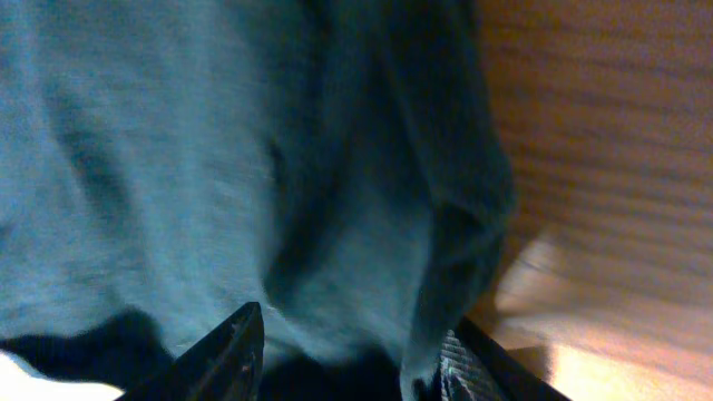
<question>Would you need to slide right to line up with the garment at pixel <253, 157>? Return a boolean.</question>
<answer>false</answer>
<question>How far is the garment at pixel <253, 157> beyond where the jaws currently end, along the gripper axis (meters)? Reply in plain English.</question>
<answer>The garment at pixel <253, 157>: 0.006 meters.</answer>
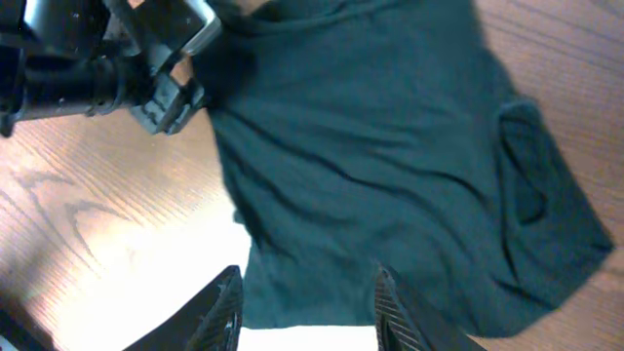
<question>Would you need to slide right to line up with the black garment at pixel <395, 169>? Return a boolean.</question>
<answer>true</answer>
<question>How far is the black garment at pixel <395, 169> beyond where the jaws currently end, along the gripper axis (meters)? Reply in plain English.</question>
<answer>The black garment at pixel <395, 169>: 0.234 meters.</answer>
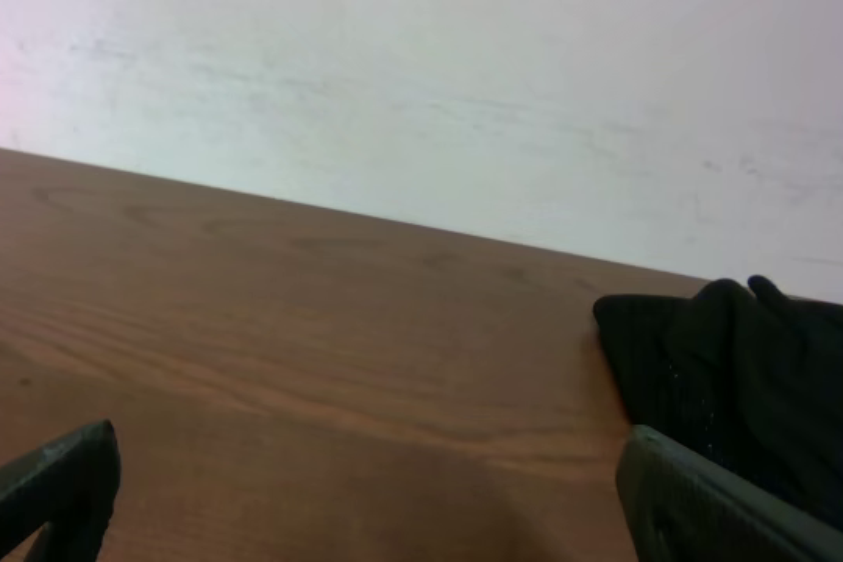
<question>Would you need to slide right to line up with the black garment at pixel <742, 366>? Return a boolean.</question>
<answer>true</answer>
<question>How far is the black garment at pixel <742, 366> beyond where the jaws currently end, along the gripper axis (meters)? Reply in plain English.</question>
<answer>The black garment at pixel <742, 366>: 0.181 meters.</answer>
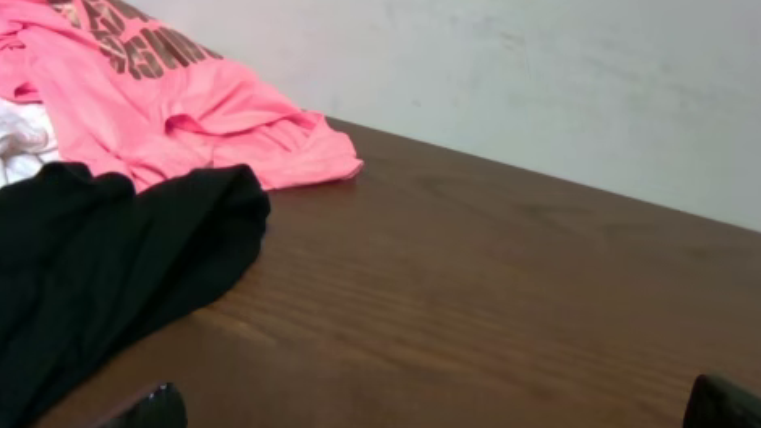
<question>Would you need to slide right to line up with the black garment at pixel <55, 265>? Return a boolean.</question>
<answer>false</answer>
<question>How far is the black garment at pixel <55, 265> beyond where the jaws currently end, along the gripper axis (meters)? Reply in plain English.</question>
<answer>The black garment at pixel <55, 265>: 0.146 meters.</answer>
